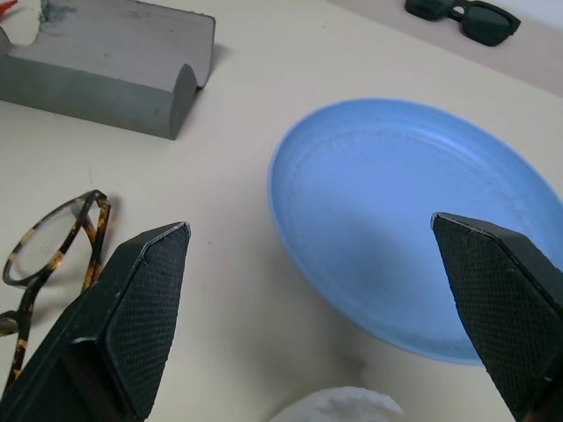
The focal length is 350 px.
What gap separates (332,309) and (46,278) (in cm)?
14.1

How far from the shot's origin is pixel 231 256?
7.67 inches

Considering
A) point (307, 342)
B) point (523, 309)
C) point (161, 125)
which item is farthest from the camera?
point (161, 125)

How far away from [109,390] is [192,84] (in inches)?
9.37

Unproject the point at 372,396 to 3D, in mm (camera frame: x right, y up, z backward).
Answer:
(43, -84, -154)

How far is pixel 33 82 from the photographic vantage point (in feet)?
0.761

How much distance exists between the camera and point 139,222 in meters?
0.200

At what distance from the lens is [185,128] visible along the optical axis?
25.6cm

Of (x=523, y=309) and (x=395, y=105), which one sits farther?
(x=395, y=105)

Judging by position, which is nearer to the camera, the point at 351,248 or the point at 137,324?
the point at 137,324

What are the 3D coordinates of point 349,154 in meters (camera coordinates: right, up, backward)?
(0.053, 0.041, -0.252)

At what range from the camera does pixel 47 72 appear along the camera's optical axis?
0.224 m

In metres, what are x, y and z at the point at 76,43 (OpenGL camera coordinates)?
(-0.160, 0.133, -0.274)

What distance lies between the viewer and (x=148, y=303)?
7.2cm

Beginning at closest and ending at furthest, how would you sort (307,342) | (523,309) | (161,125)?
1. (523,309)
2. (307,342)
3. (161,125)

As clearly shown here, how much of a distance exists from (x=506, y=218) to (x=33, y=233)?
0.961 feet

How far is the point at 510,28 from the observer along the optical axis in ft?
1.447

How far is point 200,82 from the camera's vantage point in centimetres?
28.5

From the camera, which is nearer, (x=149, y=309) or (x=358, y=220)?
(x=149, y=309)

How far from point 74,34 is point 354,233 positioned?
10.60 inches

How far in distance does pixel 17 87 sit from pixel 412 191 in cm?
28.3

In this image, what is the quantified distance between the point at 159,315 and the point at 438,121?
0.875ft

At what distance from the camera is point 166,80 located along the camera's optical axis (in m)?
0.229
